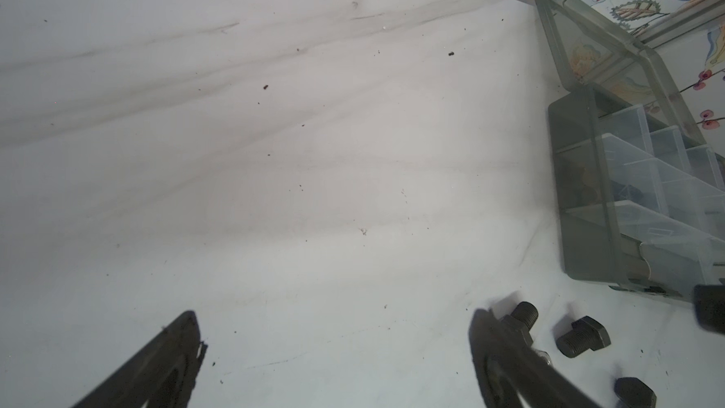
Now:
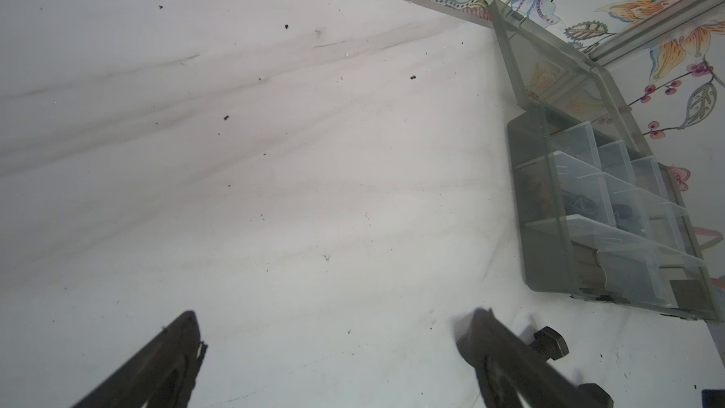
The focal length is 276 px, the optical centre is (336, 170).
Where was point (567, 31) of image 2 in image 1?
[614, 10]
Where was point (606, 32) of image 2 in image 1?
[658, 12]
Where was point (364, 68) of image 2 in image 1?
[401, 42]
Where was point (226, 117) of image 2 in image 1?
[265, 86]
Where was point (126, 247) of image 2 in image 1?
[172, 209]
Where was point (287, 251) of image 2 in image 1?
[325, 223]
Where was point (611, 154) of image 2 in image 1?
[662, 141]
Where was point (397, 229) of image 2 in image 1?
[433, 208]
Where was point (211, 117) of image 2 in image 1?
[252, 86]
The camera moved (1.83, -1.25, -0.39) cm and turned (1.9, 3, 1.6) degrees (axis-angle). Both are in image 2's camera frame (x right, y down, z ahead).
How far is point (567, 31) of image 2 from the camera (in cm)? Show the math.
Same point in image 1: (614, 10)
Lens distortion: small, but non-square pixels can throw off triangulation
Estimated depth ≈ 53.2 cm
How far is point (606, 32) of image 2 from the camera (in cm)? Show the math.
Same point in image 1: (658, 12)
Lens distortion: small, but non-square pixels can throw off triangulation
Estimated depth ≈ 54.4 cm
